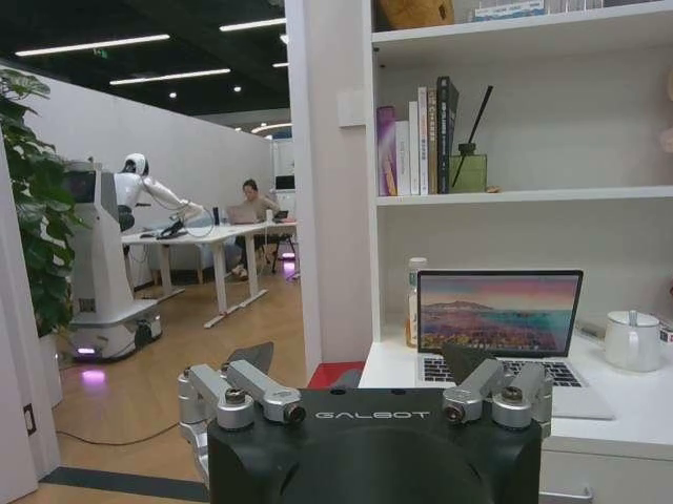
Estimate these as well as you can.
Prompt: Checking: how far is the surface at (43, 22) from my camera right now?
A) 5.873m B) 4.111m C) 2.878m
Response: A

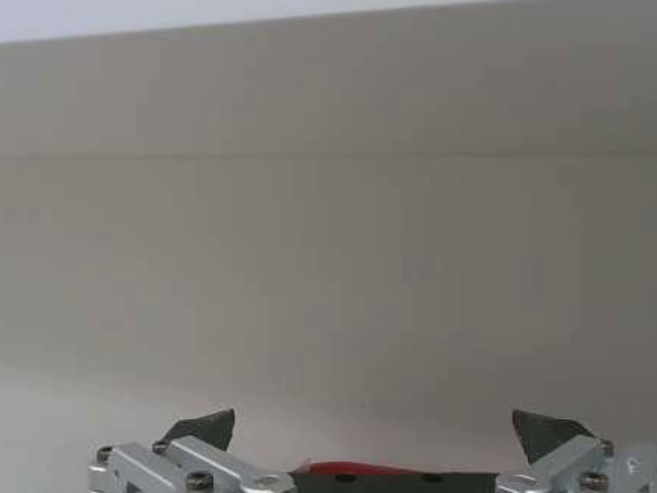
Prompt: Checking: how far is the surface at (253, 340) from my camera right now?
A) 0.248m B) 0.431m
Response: B

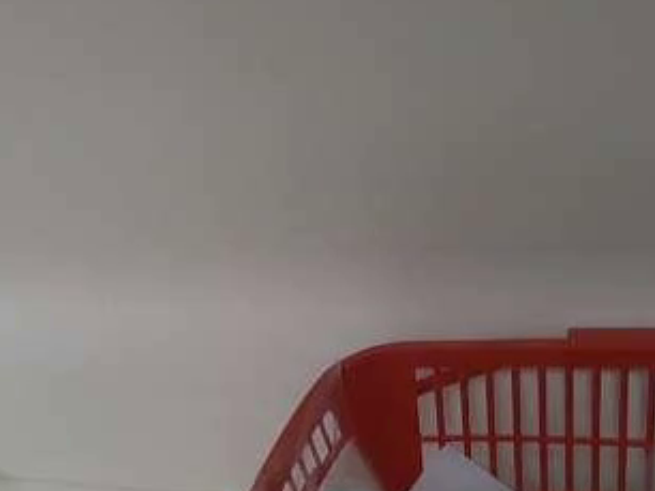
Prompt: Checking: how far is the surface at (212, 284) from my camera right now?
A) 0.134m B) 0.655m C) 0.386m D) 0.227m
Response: C

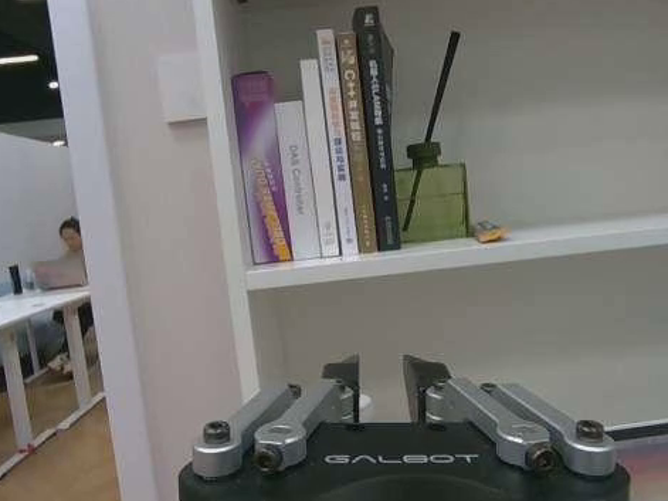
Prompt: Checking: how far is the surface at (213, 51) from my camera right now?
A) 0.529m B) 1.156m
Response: A

